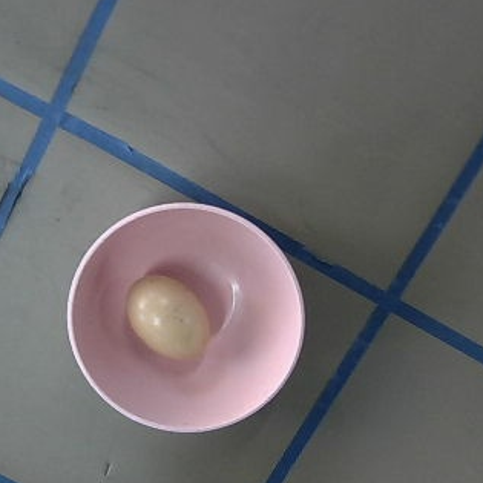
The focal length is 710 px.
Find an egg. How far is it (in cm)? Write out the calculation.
Pixel: (166, 315)
Opposite edges: (134, 283), (203, 351)
Span in the image = sqrt((203 - 134)**2 + (351 - 283)**2) = 97 px
Actual span ~ 5.9 cm
Distance from the camera = focal length * actual span / span in the image = 710 * 5.9 / 97 = 43.2 cm
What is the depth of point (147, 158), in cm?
44.3
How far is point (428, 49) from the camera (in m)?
0.427
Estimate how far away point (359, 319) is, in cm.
46.1
